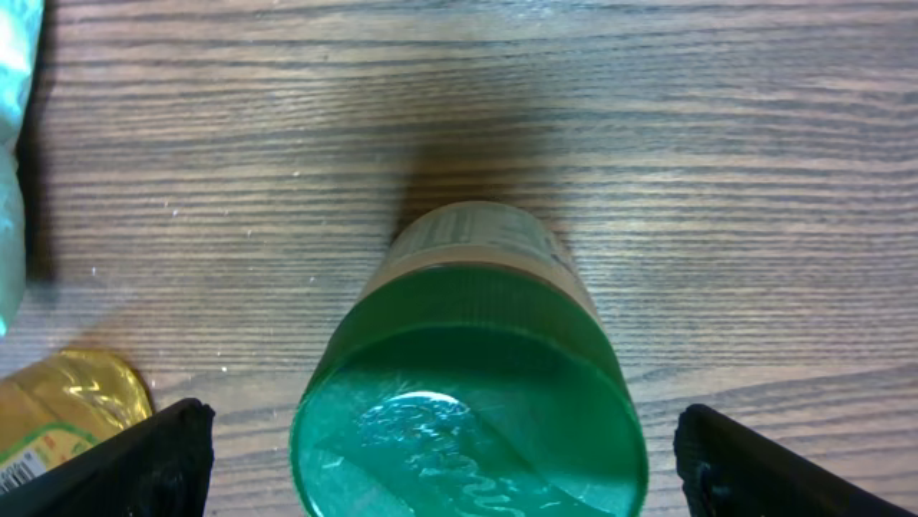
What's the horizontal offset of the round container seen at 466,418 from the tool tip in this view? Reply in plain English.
The sideways correction needed to align the end effector with the round container seen at 466,418 is 0.2 centimetres right.
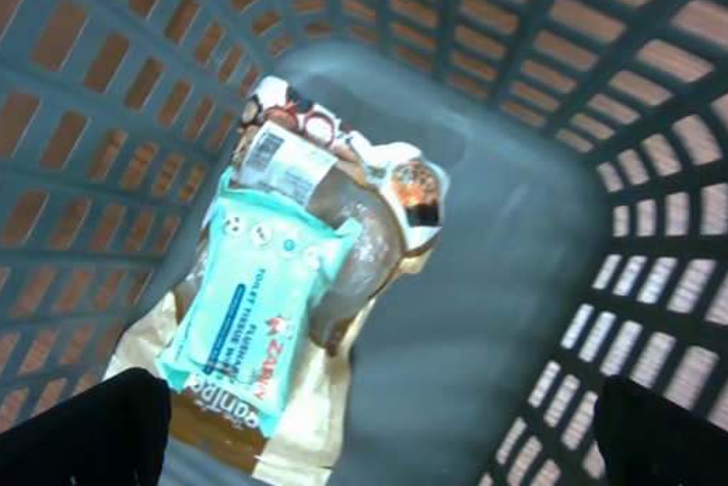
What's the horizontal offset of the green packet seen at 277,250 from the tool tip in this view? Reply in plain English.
The sideways correction needed to align the end effector with the green packet is 4.9 centimetres left.
